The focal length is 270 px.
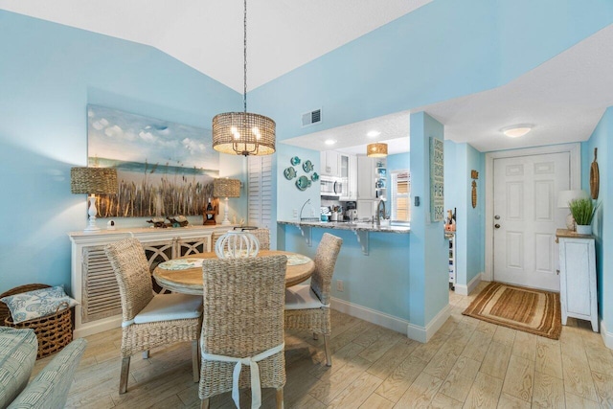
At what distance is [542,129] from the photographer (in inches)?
122

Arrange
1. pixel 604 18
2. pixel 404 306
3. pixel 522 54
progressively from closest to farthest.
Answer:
pixel 604 18 < pixel 522 54 < pixel 404 306

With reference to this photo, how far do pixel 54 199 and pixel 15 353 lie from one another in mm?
2571

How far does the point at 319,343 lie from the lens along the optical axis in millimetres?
2486

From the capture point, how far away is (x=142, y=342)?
1814mm

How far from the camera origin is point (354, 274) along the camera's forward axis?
3133 millimetres

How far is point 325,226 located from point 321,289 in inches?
43.7

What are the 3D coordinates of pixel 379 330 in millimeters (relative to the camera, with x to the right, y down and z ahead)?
(754, 1301, 2760)

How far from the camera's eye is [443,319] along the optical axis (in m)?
2.92

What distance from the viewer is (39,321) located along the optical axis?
7.39ft

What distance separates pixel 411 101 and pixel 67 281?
3861mm

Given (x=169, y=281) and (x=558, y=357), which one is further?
(x=558, y=357)

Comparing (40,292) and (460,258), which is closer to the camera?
(40,292)

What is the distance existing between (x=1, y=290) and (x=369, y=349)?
3393mm

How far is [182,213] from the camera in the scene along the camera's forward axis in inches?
141

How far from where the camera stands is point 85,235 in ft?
8.43

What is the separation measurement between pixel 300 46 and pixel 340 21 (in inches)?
24.0

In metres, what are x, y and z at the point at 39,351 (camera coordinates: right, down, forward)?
(-2.21, 1.22, 2.23)

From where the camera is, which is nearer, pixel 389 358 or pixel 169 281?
pixel 169 281

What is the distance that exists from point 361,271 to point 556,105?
2390 mm

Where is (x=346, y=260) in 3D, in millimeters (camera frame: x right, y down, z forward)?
(476, 666, 3215)

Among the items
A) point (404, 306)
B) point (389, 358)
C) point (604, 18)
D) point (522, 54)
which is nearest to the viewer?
point (604, 18)

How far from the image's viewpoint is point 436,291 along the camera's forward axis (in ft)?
9.22
